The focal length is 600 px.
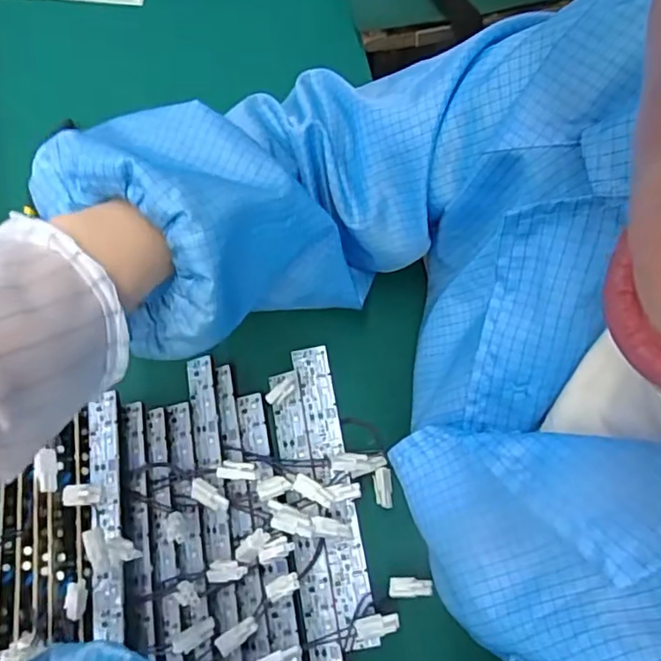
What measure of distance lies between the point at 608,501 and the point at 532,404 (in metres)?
0.072

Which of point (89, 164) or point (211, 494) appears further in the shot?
point (211, 494)

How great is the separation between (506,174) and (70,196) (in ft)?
0.664

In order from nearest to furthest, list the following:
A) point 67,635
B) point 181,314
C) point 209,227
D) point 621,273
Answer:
point 621,273
point 209,227
point 181,314
point 67,635

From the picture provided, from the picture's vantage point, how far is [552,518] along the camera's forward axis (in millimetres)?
209

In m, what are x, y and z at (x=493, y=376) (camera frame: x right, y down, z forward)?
(0.074, 0.021, 0.269)

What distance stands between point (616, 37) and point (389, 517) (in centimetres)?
29.7

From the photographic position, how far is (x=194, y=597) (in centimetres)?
36.8

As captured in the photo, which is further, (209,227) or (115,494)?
(115,494)

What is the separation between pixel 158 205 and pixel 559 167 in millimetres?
178

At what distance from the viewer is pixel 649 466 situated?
0.644 ft

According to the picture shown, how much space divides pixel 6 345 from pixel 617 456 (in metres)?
0.195

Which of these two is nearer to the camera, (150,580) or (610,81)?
(610,81)

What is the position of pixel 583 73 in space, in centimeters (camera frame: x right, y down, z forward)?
(10.8, -10.9, 25.3)

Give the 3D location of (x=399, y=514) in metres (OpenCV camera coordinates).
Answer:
(0.046, 0.121, 0.393)

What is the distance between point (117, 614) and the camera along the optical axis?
0.354 m

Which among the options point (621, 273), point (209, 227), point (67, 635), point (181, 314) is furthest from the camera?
point (67, 635)

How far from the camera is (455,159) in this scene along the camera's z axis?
0.316m

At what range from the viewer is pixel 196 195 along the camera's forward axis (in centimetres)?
23.8

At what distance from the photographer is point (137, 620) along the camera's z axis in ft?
1.198

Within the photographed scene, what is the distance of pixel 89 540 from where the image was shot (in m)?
0.323

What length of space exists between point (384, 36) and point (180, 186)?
319 millimetres

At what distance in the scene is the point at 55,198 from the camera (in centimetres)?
26.2
